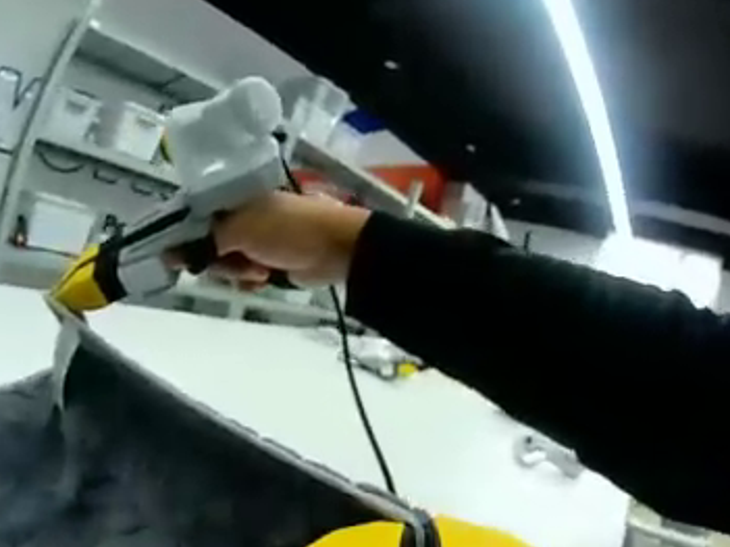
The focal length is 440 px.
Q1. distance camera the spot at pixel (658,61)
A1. Looking through the camera, the spot at pixel (658,61) is about 215.9 centimetres away.

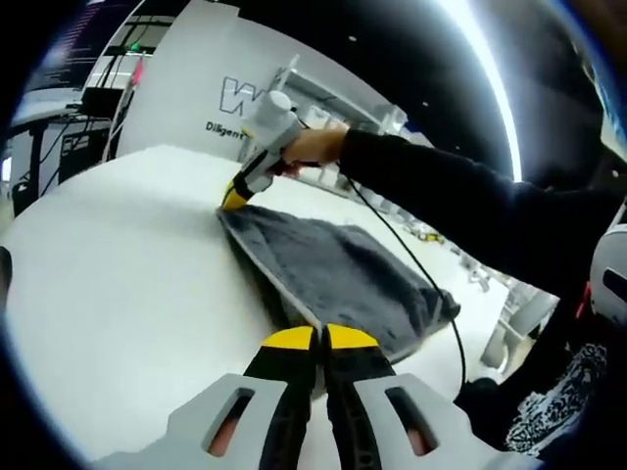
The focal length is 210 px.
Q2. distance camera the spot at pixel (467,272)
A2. Looking through the camera, the spot at pixel (467,272) is about 90.4 centimetres away.

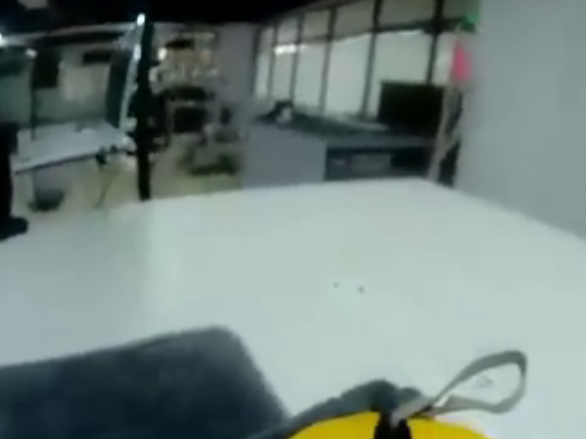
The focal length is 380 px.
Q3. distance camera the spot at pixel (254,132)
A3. Looking through the camera, the spot at pixel (254,132) is about 301.7 centimetres away.

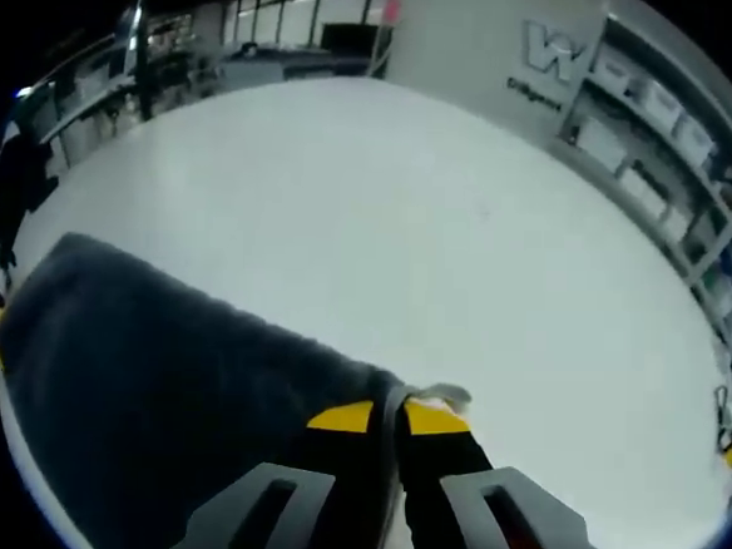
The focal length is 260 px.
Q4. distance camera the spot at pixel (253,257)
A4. Looking through the camera, the spot at pixel (253,257) is about 17.8 centimetres away.

